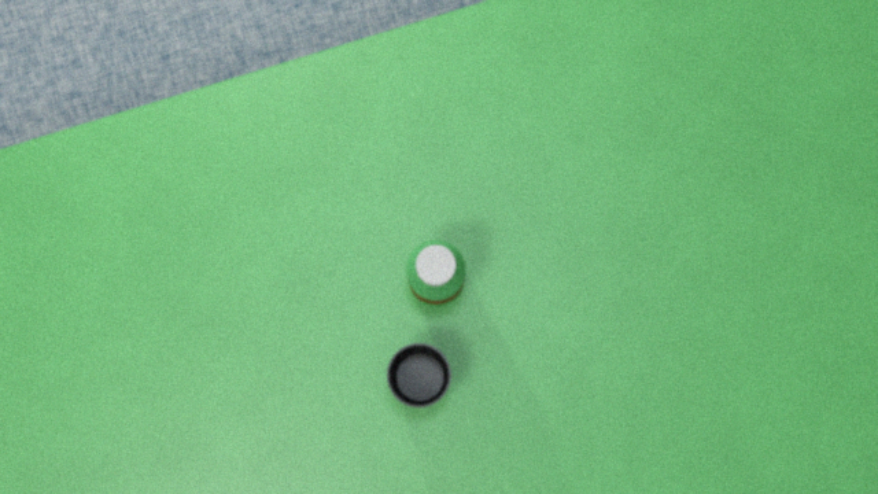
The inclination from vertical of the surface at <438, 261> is 90°.
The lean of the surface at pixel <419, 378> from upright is 90°.
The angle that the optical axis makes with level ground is 82°.
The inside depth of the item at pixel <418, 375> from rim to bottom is 5.3 cm.
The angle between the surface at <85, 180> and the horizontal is 0°.
